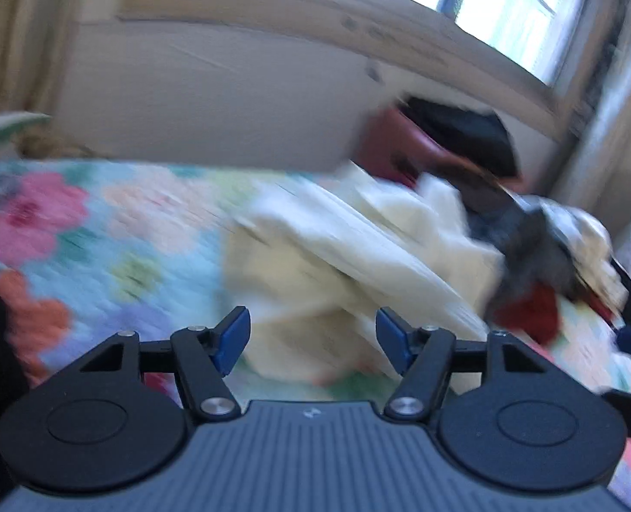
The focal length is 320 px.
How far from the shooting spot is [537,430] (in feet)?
0.157

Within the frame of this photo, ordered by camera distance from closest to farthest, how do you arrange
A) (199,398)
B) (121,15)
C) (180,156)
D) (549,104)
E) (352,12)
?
(199,398)
(121,15)
(352,12)
(180,156)
(549,104)

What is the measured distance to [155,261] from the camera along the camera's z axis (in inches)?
11.31

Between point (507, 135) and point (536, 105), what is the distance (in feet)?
1.562

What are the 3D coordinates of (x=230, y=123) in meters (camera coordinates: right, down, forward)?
(-0.202, -0.313, 0.701)

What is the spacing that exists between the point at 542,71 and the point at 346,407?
152.0 centimetres

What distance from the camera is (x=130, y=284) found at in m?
0.259

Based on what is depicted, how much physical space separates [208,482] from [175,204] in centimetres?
35.3

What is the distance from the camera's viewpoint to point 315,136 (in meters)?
0.796

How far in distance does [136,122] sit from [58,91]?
22.1 centimetres

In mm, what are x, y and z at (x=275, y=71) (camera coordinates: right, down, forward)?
(-91, -418, 645)

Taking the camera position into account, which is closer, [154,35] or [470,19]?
[154,35]

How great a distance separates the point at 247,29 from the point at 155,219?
19.87 inches

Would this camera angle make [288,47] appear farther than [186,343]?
Yes

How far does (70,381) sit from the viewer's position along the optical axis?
56 millimetres

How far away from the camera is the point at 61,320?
0.204 m

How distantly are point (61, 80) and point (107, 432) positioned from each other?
0.783 m

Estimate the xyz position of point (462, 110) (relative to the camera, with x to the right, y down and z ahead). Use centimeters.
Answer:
(37.5, -36.3, 69.4)

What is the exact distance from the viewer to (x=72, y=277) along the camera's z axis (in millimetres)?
235

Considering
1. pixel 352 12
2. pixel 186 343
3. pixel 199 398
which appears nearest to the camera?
pixel 199 398

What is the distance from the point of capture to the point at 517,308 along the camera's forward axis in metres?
0.345

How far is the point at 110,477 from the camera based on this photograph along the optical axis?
3.6cm

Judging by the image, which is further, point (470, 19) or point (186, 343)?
point (470, 19)
